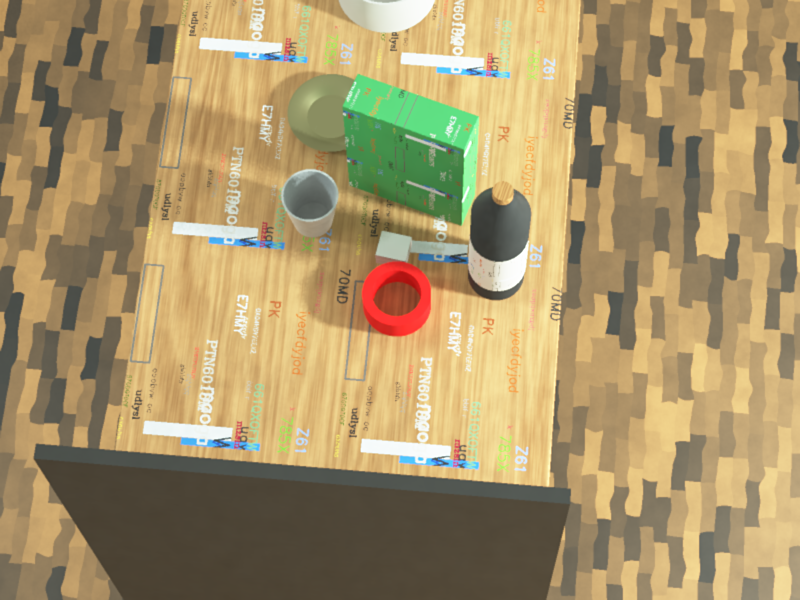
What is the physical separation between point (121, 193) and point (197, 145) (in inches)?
34.79

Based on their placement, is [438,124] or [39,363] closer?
[438,124]

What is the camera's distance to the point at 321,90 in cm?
316.8

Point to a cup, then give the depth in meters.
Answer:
(310,201), 3.097 meters

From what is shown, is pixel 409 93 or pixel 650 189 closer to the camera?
pixel 409 93

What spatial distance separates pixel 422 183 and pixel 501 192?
0.257 meters

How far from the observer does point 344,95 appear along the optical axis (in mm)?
3168

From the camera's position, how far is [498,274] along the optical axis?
9.645 ft

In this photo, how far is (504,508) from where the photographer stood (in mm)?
2482

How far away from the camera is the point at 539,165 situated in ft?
10.248

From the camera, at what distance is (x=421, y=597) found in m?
2.988

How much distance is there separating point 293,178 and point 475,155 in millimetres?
289

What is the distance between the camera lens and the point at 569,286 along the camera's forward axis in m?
3.905

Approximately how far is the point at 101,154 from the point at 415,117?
1338 mm

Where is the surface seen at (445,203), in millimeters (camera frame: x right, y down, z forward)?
(71, -150, 3031)

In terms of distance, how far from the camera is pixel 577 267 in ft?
12.862

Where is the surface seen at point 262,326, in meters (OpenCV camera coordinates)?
(-0.213, 0.041, 3.028)

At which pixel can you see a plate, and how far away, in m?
(320, 112), 3.159 m
